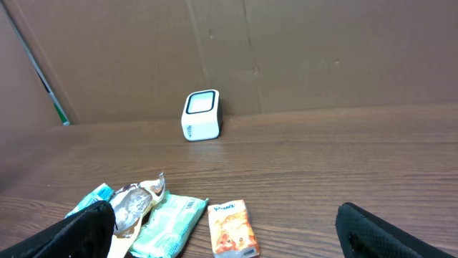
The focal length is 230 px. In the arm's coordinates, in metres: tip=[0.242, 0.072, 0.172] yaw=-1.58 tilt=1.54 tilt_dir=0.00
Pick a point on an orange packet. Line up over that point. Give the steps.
Orange packet: pixel (234, 243)
Spot straight below the gripper: below the image
Gap right in the image ~ -0.024 m
Gap up in the image ~ 0.107 m
Image right, in the arm's axes = (cos(yaw), sin(yaw)) = (cos(-1.58), sin(-1.58)) = (-0.009, -1.000)
Image up, in the arm's axes = (-sin(yaw), cos(yaw)) = (1.000, -0.009)
Move = gap right * image right + gap up * image up = -0.024 * (-0.009, -1.000) + 0.107 * (1.000, -0.009) = (0.107, 0.023) m
Goal = tip + move = (0.242, 0.072) + (0.107, 0.023) = (0.349, 0.095) m
Distance to move = sqrt(0.107**2 + 0.023**2) = 0.109 m
Lined up to begin with (within 0.02 m)? 0.109 >= 0.02, so no
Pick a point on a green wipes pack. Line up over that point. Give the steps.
Green wipes pack: pixel (161, 240)
Spot straight below the gripper: below the image
Gap right in the image ~ -0.115 m
Gap up in the image ~ 0.123 m
Image right, in the arm's axes = (cos(yaw), sin(yaw)) = (cos(-1.58), sin(-1.58)) = (-0.009, -1.000)
Image up, in the arm's axes = (-sin(yaw), cos(yaw)) = (1.000, -0.009)
Move = gap right * image right + gap up * image up = -0.115 * (-0.009, -1.000) + 0.123 * (1.000, -0.009) = (0.124, 0.114) m
Goal = tip + move = (0.242, 0.072) + (0.124, 0.114) = (0.366, 0.186) m
Distance to move = sqrt(0.124**2 + 0.114**2) = 0.168 m
Lined up to begin with (within 0.02 m)? 0.168 >= 0.02, so no
